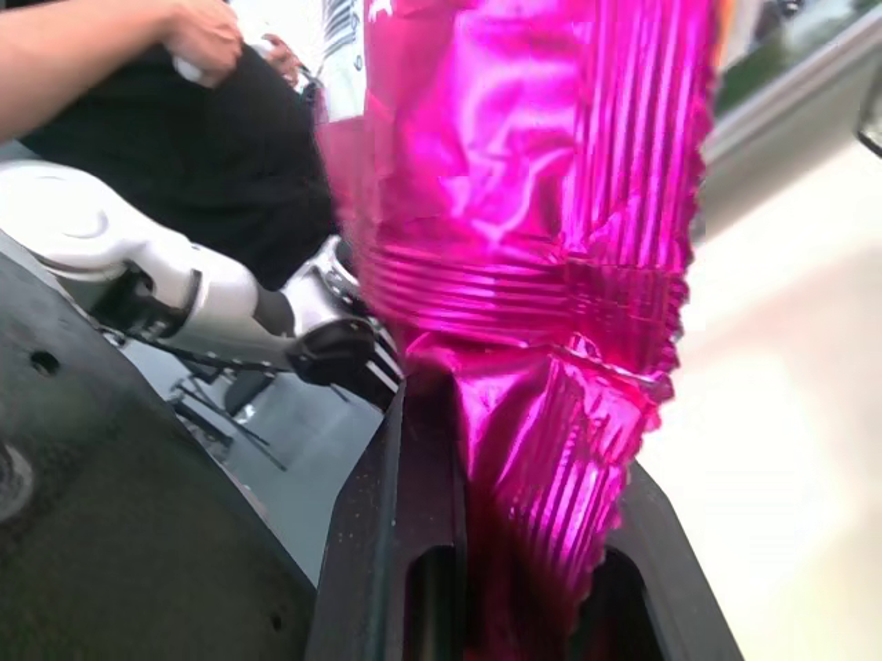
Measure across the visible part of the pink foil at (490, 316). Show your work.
Physical size ≈ 4.1 cm
Edges: (367, 300), (675, 341)
Size in the image = sqrt((675 - 367)^2 + (341 - 300)^2) = 311 px
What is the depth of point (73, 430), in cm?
20.2
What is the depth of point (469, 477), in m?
0.07
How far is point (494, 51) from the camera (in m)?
0.07
